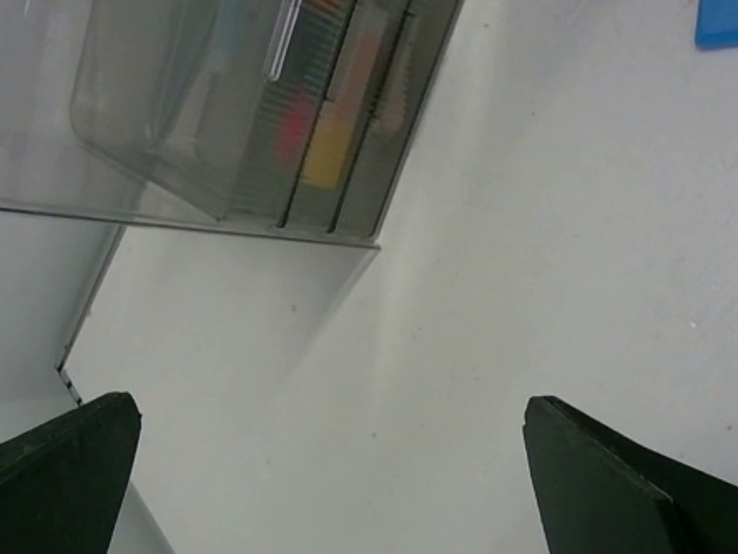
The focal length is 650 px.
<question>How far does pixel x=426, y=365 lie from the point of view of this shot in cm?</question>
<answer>47.9</answer>
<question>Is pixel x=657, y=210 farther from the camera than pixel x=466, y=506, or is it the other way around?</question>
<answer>pixel x=466, y=506</answer>
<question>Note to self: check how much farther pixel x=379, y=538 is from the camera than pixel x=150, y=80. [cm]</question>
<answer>18.5</answer>
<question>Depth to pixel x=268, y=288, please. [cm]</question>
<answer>57.6</answer>
